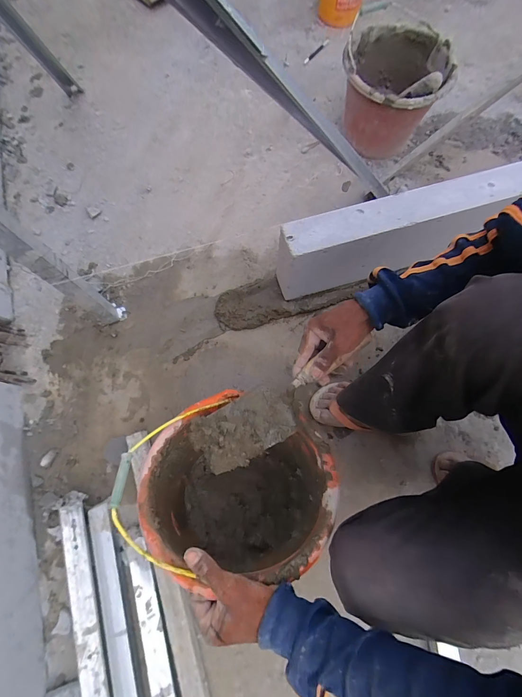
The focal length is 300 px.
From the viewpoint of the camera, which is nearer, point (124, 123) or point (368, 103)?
point (368, 103)

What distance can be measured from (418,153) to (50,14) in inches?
54.34

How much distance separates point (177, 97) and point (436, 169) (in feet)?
2.819

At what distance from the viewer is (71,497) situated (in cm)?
58.5

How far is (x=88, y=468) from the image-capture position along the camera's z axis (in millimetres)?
648

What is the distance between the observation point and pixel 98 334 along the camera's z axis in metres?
0.741

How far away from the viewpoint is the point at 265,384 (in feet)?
2.322

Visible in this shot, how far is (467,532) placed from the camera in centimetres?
35.2

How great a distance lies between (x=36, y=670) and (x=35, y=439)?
40.9 cm

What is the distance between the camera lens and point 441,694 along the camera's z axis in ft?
0.856

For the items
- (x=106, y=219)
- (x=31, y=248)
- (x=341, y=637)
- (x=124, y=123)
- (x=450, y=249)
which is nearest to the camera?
(x=341, y=637)

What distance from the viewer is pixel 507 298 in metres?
0.243

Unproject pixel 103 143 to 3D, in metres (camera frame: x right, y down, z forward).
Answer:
(-0.488, -0.631, 0.919)

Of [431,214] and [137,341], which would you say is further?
[137,341]

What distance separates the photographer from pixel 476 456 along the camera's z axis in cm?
66.3

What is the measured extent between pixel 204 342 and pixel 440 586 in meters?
0.597

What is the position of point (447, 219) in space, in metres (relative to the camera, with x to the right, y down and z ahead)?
(0.376, -0.260, 0.600)

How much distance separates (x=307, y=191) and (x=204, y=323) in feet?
1.636

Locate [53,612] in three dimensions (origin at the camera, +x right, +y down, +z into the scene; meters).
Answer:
(-0.405, 0.515, 0.580)

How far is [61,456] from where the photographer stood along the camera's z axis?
2.154 feet

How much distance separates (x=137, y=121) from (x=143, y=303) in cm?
64.0

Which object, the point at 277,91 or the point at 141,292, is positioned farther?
the point at 141,292

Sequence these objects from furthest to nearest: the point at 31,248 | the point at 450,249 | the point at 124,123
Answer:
the point at 124,123 → the point at 31,248 → the point at 450,249
